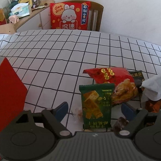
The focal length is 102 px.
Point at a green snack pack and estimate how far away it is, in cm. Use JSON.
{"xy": [96, 105], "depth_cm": 15.2}
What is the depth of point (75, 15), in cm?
71.4
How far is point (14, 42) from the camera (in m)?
0.319
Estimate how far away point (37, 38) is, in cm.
33.3
